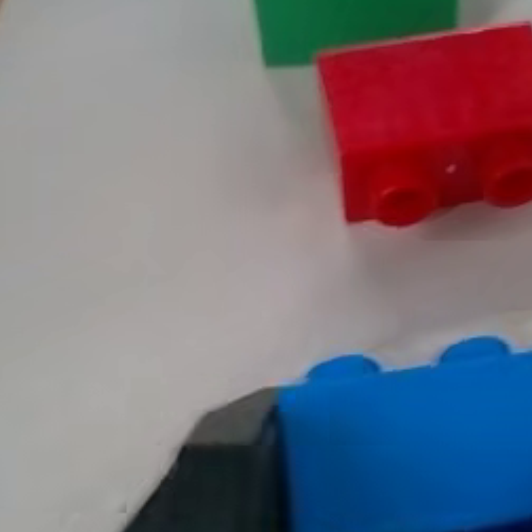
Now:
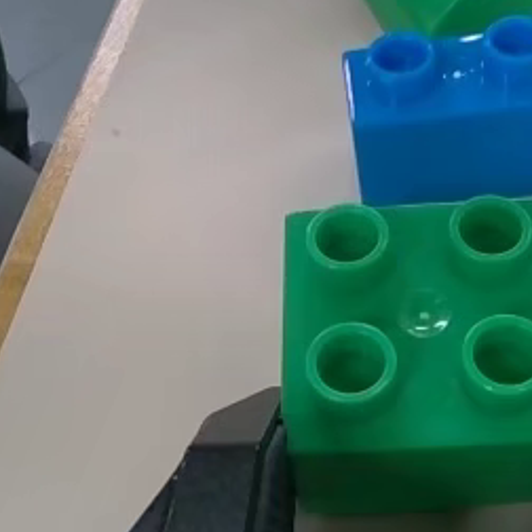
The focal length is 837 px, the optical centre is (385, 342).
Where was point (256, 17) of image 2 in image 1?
out of view
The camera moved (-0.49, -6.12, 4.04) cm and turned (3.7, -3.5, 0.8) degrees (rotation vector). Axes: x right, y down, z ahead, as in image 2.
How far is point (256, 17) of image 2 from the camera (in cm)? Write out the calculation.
Same point in image 1: out of view, so can't triangulate
Depth by eye ≈ 16.2 cm
